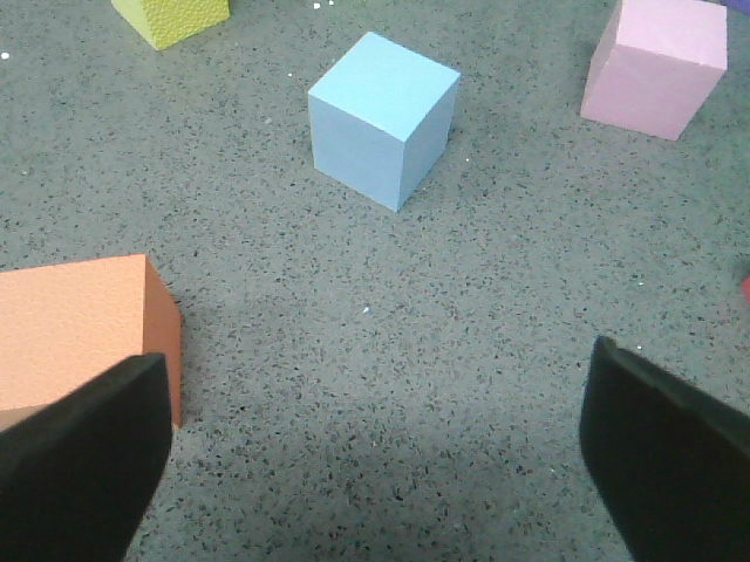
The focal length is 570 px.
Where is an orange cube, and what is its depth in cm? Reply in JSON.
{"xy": [74, 319], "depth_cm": 22.7}
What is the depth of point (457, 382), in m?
0.28
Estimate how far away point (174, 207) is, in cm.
33.0
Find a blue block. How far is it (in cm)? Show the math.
Location: (381, 105)
Edge pixels: (343, 181), (413, 52)
Size in pixels = sqrt((413 - 343)^2 + (181 - 52)^2) = 147 px
True size: about 8.2 cm
Distance from the camera = focal length * true size / size in pixels = 570 * 8.2 / 147 = 31.8 cm
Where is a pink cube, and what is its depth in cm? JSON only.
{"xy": [660, 57], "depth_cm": 32.7}
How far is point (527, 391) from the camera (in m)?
0.28
